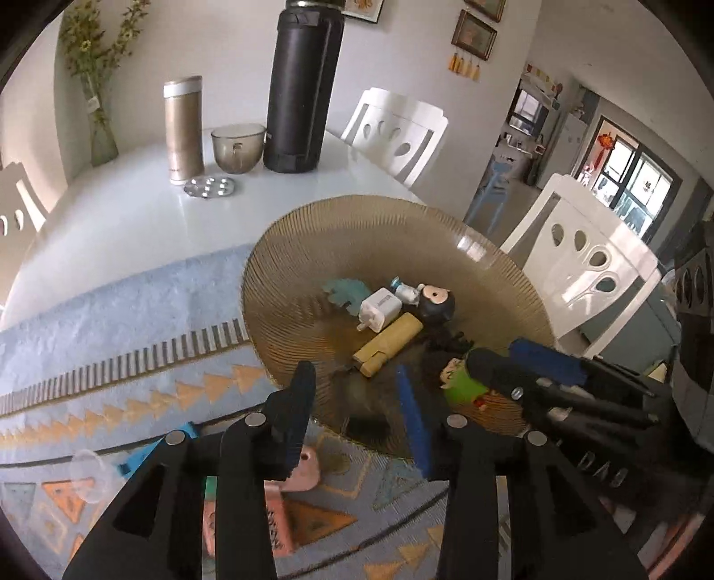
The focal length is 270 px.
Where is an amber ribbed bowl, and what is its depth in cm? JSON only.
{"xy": [312, 250], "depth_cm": 25.8}
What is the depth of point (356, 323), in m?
0.256
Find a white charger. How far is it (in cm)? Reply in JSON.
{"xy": [379, 308], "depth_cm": 24.2}
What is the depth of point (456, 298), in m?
0.286
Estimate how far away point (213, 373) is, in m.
0.197
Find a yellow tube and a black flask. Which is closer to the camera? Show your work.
Yellow tube: at (388, 343), depth ≈ 23.5 cm
Black flask: at (304, 89), depth ≈ 33.8 cm
Comparison: 23.5 < 33.8
Closer to the camera: yellow tube
